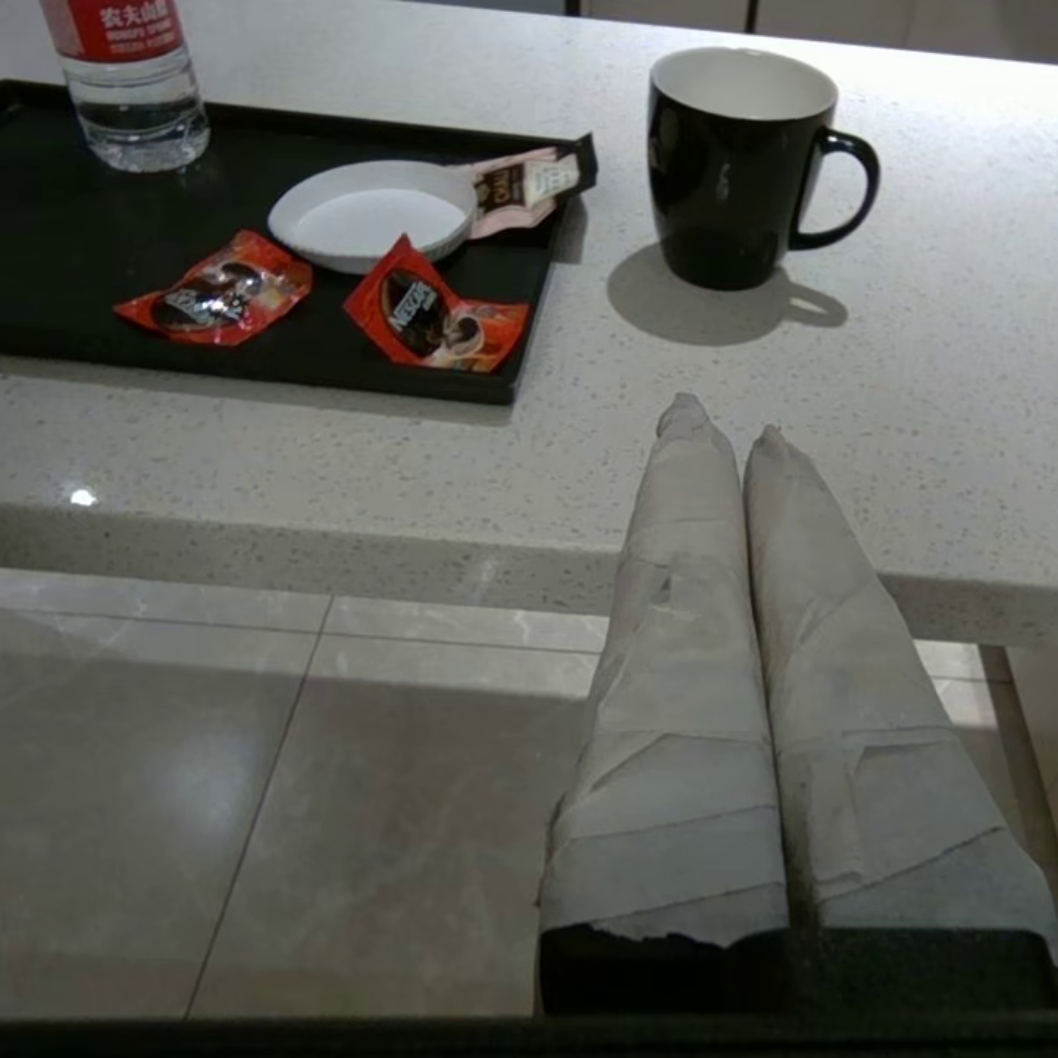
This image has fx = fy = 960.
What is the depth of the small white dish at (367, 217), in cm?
45.6
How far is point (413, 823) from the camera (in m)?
1.144
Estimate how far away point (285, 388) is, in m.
0.373
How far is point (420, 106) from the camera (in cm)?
55.0
